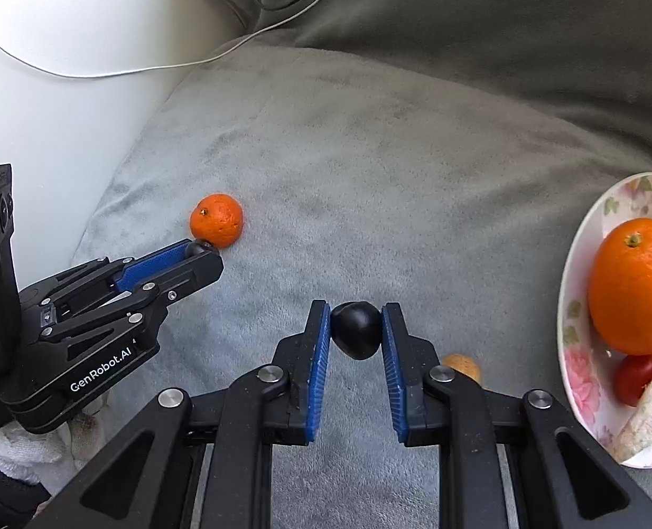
| the spot at x=519, y=446 z-depth | 6.4 centimetres |
| the spot at x=338, y=467 to the spot at x=580, y=109 dist | 30.6 centimetres |
| Euclidean distance the spot at x=167, y=211 to the spot at x=537, y=318 | 29.9 centimetres |
| the spot at x=580, y=109 distance to camera | 17.4 centimetres |
| camera range to the spot at x=355, y=55 | 25.3 centimetres |
| closest to lens, the spot at x=537, y=318 or the spot at x=475, y=425 | the spot at x=475, y=425 |
| the spot at x=338, y=467 z-depth | 16.6 centimetres |
